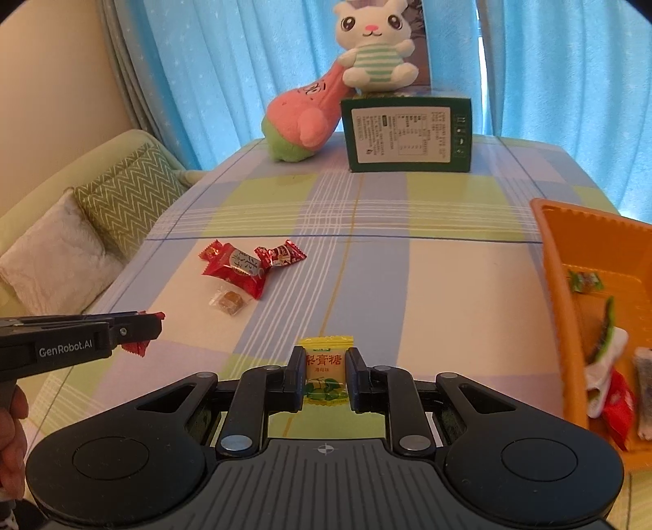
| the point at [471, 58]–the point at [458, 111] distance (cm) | 28.3 |
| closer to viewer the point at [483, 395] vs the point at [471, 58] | point at [483, 395] |
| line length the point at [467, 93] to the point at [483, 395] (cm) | 71.8 |
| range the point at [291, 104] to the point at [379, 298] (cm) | 42.4 |
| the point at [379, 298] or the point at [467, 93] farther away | point at [467, 93] |
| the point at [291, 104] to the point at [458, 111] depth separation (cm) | 12.7 |
